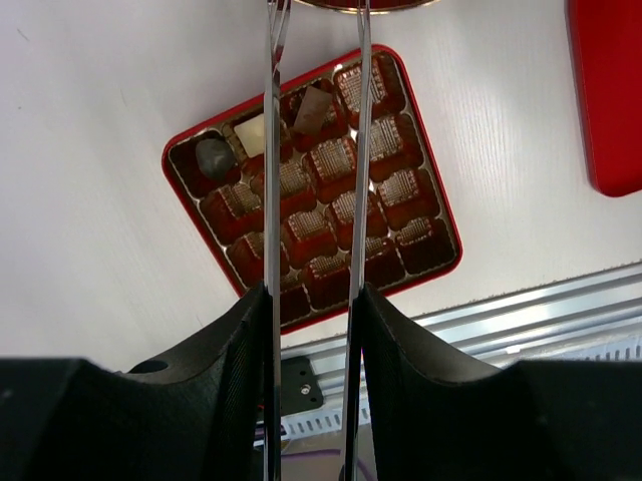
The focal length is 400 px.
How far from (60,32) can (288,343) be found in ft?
1.096

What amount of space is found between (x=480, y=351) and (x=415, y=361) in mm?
393

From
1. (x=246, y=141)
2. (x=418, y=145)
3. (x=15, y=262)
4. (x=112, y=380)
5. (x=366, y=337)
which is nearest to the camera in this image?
(x=112, y=380)

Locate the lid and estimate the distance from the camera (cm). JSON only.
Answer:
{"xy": [612, 90], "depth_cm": 31.5}

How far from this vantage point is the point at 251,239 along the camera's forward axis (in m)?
0.357

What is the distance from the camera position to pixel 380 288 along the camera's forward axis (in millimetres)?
332

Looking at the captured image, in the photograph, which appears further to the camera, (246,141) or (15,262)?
(15,262)

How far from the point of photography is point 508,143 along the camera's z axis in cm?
33.5

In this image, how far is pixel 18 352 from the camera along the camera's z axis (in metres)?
0.416

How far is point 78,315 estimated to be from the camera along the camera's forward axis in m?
0.398

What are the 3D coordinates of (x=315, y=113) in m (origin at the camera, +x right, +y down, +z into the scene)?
(-0.005, -0.100, 0.305)

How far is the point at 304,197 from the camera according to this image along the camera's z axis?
1.072 ft

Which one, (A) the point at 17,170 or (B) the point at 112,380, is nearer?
(B) the point at 112,380

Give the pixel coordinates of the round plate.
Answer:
(400, 4)

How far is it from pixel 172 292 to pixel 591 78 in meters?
0.413

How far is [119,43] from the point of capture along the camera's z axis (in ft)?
0.980

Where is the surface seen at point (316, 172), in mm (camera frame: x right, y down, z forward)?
(-4, -58, 327)

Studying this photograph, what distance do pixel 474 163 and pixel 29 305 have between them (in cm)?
45.0

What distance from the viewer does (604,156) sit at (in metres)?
0.337

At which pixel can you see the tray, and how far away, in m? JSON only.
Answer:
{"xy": [169, 158], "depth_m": 0.282}
